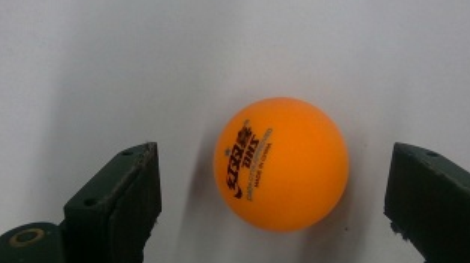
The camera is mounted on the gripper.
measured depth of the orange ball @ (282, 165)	3.3 in
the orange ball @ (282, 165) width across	1.4 in
